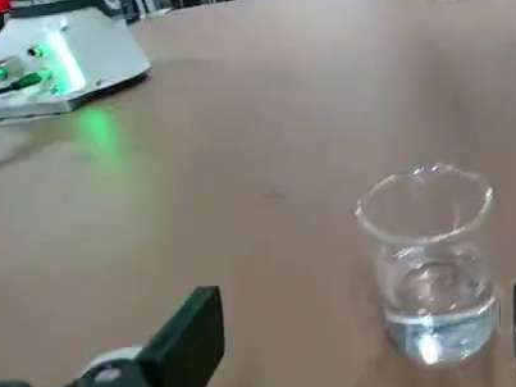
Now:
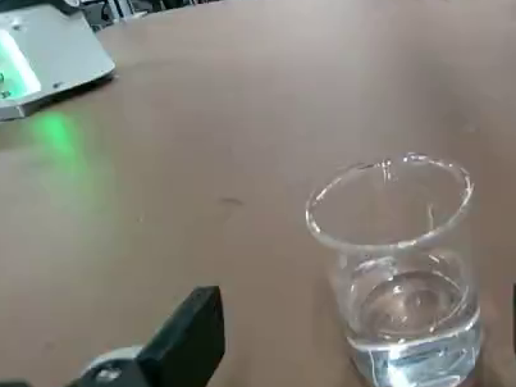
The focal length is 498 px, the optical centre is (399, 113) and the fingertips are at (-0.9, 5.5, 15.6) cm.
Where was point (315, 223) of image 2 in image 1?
[366, 219]
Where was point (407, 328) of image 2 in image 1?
[434, 306]
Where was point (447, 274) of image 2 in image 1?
[466, 264]
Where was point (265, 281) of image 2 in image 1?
[307, 266]
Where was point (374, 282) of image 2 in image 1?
[407, 268]
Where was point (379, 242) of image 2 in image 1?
[413, 236]
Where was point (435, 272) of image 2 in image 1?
[457, 262]
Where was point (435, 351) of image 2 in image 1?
[457, 325]
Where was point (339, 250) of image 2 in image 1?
[382, 241]
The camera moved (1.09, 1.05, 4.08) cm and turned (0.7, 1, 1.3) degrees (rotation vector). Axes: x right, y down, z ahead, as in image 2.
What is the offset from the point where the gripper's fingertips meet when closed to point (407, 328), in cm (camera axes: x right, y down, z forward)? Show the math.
Same point in image 1: (434, 306)
Lens distortion: small
Without the rotation = (434, 306) rotated by (-0.7, -1, -1.3) degrees = (430, 312)
Shift in x = 430 - 407 = 23 px
Pixels from centre = 430 - 399 = 31 px
Depth = (focal length * move right - pixels from centre * move ahead) / shift = (498 * 1.09 - 31 * 4.08) / 23 = (542.82 - 126.48) / 23 = 416.34 / 23 = 18.1 cm
Right of the camera = (x - centre x) * depth / focal length = (407 - 399) * 18.1 / 498 = 0.3 cm
Down from the camera = (y - centre y) * depth / focal length = (328 - 113) * 18.1 / 498 = 7.8 cm
From the fingertips = (right, down, depth) - fingertips = (0.3, 7.8, 18.1) - (-0.9, 5.5, 15.6) = (1.2, 2.3, 2.5) cm
Between the fingers? no
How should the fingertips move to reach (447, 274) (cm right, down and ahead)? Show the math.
Same point in image 1: (466, 264)
Lens distortion: small
Without the rotation = (466, 264) rotated by (-0.7, -1, -1.3) degrees = (461, 269)
Shift in x = 461 - 447 = 14 px
Pixels from centre = 461 - 399 = 62 px
Depth = (focal length * move right - pixels from centre * move ahead) / shift = (498 * 1.09 - 62 * 4.08) / 14 = (542.82 - 252.96) / 14 = 289.86 / 14 = 20.7 cm
Right of the camera = (x - centre x) * depth / focal length = (447 - 399) * 20.7 / 498 = 2.0 cm
Down from the camera = (y - centre y) * depth / focal length = (274 - 113) * 20.7 / 498 = 6.7 cm
From the fingertips = (right, down, depth) - fingertips = (2.0, 6.7, 20.7) - (-0.9, 5.5, 15.6) = (2.9, 1.2, 5.1) cm
Between the fingers? no
